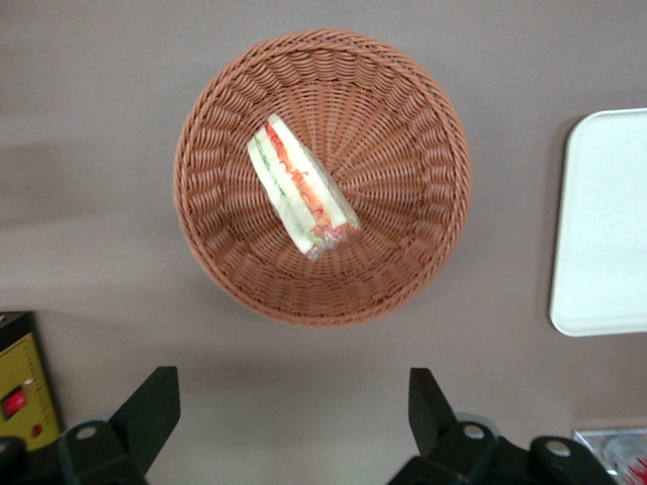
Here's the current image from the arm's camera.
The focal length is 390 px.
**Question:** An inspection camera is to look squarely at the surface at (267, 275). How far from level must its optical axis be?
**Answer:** Approx. 33 degrees.

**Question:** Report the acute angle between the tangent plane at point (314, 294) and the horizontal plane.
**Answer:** Approx. 58 degrees.

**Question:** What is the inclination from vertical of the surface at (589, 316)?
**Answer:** Approx. 89 degrees.

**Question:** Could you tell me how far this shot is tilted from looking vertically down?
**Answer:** Approx. 16 degrees.

